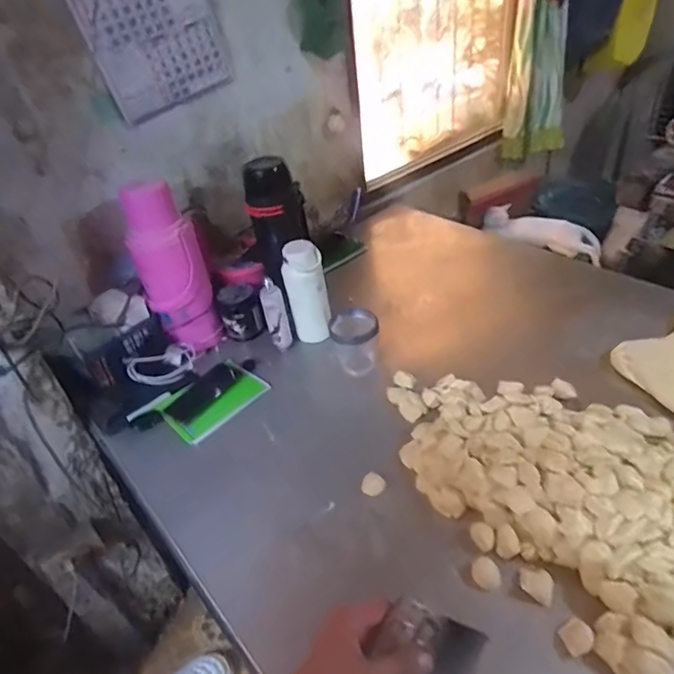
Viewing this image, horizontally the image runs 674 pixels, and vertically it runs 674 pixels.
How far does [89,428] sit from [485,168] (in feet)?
5.861

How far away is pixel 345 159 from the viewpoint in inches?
66.41

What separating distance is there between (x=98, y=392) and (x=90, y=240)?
1.203 ft

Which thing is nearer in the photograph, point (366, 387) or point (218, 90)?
point (366, 387)

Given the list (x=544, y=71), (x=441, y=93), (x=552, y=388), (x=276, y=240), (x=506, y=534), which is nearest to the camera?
(x=506, y=534)

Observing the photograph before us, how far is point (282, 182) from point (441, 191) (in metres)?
1.110

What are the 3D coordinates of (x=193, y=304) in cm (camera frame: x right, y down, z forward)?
(-36.6, -8.4, 124.5)

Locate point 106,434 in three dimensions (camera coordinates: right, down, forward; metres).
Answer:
(-0.509, 0.214, 1.078)

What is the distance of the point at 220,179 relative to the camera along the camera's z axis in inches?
49.58

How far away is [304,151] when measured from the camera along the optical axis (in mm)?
1562

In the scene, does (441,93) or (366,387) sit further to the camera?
(441,93)

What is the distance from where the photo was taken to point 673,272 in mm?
1819

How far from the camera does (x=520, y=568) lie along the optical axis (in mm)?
701

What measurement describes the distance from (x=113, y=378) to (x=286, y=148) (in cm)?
85.4

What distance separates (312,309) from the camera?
113.5 cm

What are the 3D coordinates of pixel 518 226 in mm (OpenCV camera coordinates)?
(774, -471, 2086)

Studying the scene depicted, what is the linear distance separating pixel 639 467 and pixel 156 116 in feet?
4.228

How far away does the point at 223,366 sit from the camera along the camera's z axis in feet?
3.777

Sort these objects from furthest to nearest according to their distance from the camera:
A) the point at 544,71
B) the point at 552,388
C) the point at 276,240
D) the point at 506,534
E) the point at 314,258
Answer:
the point at 544,71
the point at 276,240
the point at 314,258
the point at 552,388
the point at 506,534

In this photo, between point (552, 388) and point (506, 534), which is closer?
point (506, 534)

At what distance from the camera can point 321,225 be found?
1628mm

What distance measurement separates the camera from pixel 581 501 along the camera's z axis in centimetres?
69.5

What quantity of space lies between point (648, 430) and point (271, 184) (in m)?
0.907
